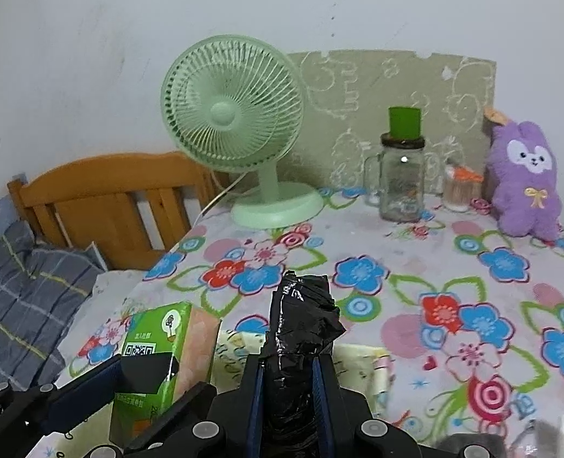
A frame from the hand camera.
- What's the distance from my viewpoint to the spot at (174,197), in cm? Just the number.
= 80.1
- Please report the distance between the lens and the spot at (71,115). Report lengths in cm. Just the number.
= 79.6
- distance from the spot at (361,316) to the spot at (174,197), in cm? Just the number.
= 59.3
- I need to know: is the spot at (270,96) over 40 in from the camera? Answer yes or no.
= No
